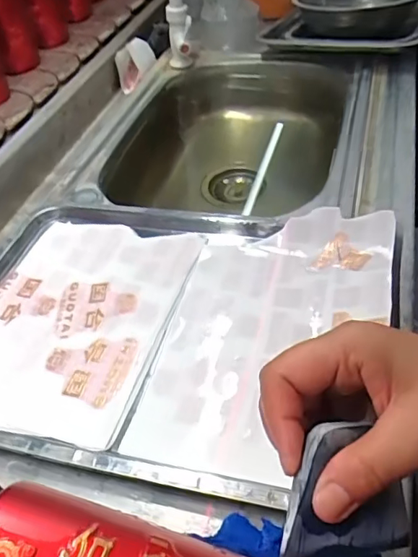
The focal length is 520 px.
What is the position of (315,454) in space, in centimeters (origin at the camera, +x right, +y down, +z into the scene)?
(4.7, 7.8, 23.0)

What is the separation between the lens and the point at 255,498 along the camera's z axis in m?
0.320

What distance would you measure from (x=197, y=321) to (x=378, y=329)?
22.7cm

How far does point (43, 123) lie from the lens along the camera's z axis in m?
0.694

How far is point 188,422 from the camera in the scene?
0.376 metres

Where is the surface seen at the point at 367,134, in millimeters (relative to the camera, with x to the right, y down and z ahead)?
(202, -183, 670)

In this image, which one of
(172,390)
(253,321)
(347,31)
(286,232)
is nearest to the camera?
(172,390)

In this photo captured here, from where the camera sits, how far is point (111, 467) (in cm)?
34.9

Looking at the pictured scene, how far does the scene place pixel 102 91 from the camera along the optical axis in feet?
2.820

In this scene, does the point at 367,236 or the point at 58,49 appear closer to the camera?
the point at 367,236

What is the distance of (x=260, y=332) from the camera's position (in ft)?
1.440

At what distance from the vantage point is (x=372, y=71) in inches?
31.29

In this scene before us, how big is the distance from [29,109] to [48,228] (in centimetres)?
25.4

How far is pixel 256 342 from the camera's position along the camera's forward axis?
1.412 feet

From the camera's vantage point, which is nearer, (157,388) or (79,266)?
(157,388)

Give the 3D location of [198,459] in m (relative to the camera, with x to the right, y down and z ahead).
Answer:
(-0.007, 0.125, 0.356)

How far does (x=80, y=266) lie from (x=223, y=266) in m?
0.145

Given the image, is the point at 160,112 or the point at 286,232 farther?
the point at 160,112

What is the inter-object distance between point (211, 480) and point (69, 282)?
10.09 inches

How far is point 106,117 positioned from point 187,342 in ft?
1.750

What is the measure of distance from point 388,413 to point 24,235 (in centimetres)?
44.6

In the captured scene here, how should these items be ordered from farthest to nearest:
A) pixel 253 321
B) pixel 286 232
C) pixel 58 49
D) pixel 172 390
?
1. pixel 58 49
2. pixel 286 232
3. pixel 253 321
4. pixel 172 390

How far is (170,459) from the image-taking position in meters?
0.357
